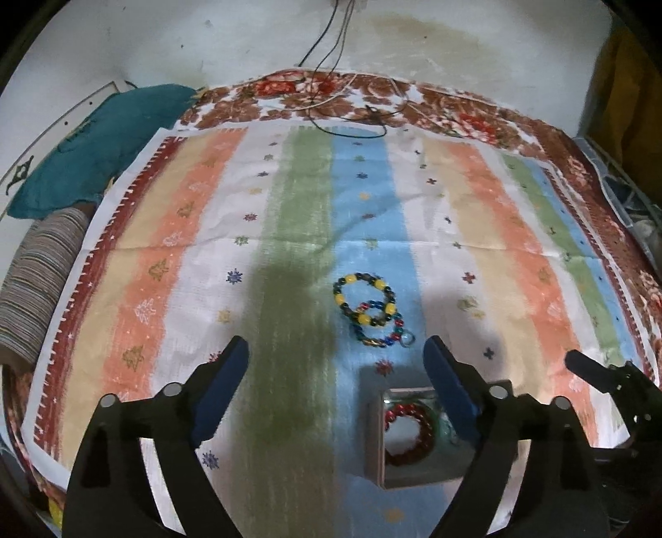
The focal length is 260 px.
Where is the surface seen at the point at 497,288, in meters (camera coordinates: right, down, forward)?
(0.247, 0.024, 0.331)

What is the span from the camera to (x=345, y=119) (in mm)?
610

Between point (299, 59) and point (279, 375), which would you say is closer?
point (279, 375)

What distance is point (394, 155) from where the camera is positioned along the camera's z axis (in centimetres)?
50.9

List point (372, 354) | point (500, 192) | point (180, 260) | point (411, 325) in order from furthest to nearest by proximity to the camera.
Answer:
point (500, 192)
point (180, 260)
point (411, 325)
point (372, 354)

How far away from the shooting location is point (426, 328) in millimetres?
296

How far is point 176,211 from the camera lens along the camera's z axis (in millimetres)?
387

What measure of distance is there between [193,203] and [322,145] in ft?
0.987

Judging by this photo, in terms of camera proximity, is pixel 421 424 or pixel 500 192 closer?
pixel 421 424

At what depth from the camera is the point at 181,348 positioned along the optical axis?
0.255m

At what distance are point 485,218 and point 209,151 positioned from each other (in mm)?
616

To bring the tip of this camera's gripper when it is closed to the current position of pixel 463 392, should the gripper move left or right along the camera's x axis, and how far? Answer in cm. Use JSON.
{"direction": "right", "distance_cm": 4.3}

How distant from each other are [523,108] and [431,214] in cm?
93.0

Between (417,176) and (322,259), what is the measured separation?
0.283 meters

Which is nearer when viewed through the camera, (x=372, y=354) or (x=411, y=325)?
(x=372, y=354)

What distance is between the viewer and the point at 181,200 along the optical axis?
40.3 centimetres

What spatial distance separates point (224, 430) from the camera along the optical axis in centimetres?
20.8

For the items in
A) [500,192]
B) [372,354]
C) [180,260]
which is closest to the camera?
[372,354]

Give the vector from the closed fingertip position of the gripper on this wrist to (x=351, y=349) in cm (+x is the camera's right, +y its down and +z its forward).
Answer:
(1.8, 5.1, 14.8)

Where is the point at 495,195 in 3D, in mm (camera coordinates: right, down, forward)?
(361, -176, 473)

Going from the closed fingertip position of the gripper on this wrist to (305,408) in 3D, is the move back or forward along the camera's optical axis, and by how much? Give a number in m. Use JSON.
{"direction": "forward", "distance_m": 0.103}

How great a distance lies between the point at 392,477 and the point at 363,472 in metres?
0.033

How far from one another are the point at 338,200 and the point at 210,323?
0.908 ft

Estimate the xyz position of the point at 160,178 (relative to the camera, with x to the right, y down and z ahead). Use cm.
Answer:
(-39.5, -21.3, 44.5)

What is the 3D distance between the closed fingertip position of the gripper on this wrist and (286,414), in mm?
154

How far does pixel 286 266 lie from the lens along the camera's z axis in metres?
0.336

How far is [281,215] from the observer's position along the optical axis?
1.277 ft
